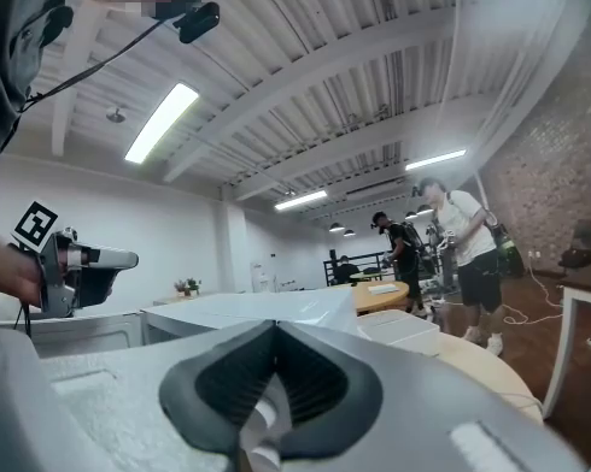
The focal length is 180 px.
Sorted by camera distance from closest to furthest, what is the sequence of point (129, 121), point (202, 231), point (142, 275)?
point (129, 121) → point (142, 275) → point (202, 231)

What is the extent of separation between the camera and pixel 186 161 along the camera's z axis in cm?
199.6

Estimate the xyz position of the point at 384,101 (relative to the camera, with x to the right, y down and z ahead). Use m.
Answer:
(1.141, -1.658, 1.871)

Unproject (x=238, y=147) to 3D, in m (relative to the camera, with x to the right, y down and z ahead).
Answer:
(-0.808, -1.286, 2.380)

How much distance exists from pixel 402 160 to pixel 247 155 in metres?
3.129

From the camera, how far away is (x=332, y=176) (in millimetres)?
3841

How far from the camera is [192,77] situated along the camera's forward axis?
1179 mm

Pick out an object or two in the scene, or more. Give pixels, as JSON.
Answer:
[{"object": "microwave", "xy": [245, 308]}]

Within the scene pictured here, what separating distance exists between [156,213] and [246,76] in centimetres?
219.9

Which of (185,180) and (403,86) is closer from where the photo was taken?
(403,86)

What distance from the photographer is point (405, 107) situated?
1.968 metres

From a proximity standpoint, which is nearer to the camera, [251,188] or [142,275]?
[142,275]

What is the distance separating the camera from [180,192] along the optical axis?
2567 millimetres

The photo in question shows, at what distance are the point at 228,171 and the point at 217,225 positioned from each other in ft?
3.400

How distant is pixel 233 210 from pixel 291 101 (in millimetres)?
2222

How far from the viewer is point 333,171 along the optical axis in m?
3.627

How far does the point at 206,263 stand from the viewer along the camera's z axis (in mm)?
2900

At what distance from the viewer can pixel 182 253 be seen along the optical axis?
8.314 feet
